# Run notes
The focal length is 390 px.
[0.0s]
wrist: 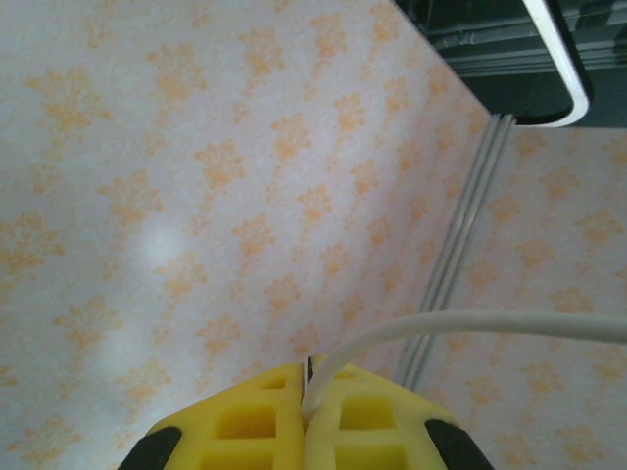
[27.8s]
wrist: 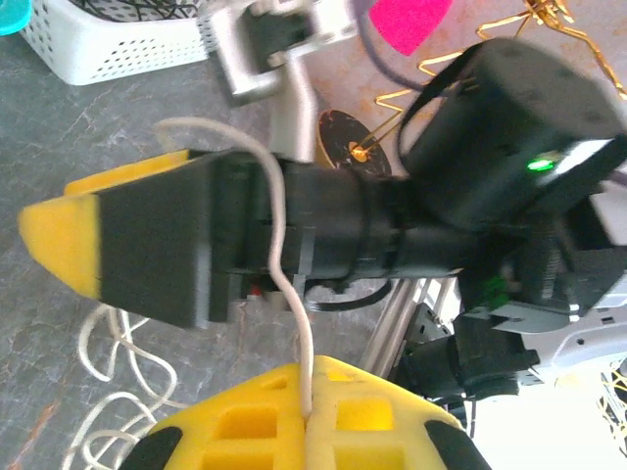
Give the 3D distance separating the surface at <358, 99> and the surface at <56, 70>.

45.3 cm.

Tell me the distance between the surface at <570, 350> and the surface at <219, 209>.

32.7 cm.

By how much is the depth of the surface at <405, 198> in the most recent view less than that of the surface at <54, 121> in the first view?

13.7 cm.

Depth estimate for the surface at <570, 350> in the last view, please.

31.7 cm.

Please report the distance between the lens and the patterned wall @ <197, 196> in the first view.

39.6 cm.

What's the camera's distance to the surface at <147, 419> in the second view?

26.9 cm.

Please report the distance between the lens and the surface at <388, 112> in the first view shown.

53.8 cm.

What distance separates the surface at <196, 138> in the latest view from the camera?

41.0 cm.

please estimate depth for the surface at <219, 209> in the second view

12.9 cm.

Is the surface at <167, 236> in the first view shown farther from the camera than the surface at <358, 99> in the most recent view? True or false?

False.

